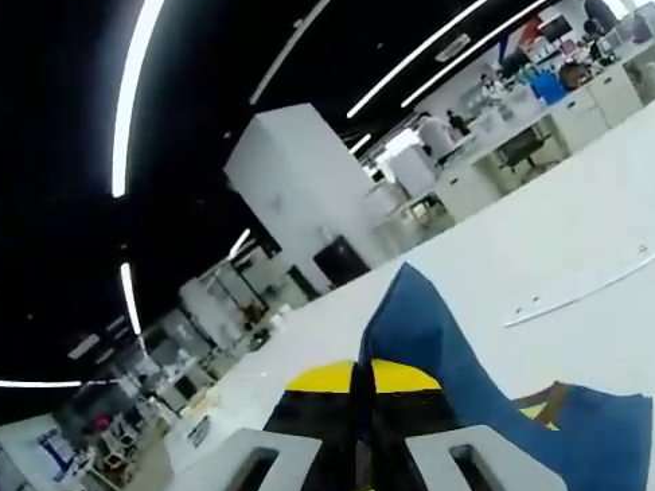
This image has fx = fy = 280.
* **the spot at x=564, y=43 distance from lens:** 99.8 in
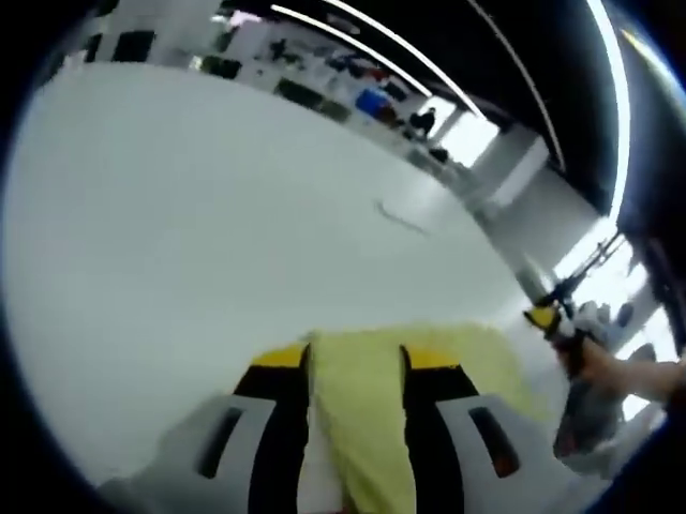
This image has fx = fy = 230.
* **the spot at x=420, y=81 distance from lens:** 226.2 in
